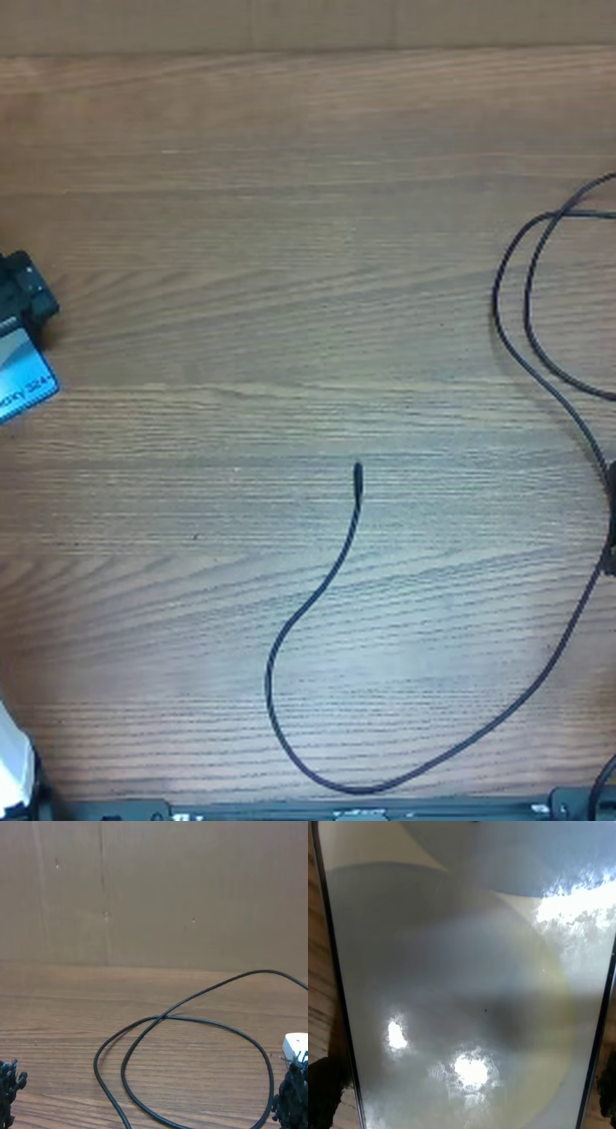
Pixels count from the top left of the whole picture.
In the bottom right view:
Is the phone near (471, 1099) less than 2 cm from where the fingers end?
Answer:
yes
